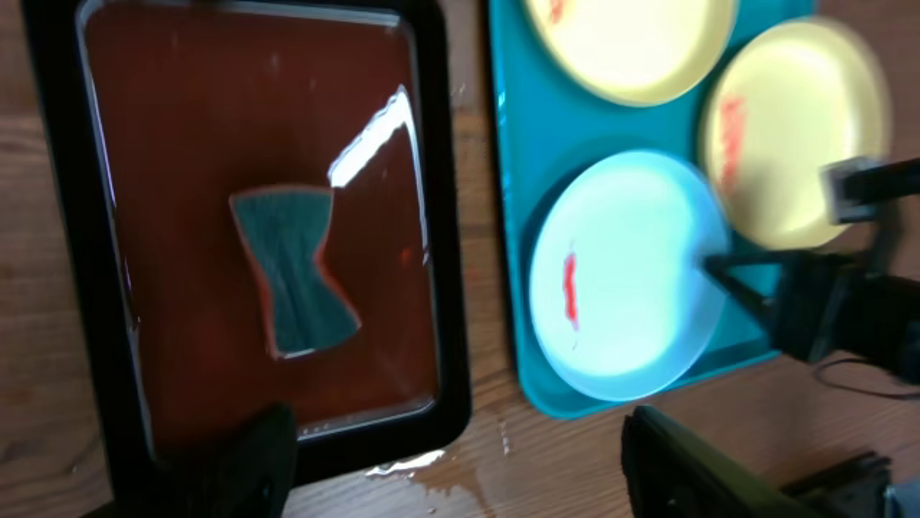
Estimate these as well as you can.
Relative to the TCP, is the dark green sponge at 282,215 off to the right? No
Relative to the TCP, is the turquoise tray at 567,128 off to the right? Yes
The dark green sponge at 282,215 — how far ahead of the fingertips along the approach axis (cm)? 16.0 centimeters
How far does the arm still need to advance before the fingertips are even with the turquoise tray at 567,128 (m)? 0.273 meters
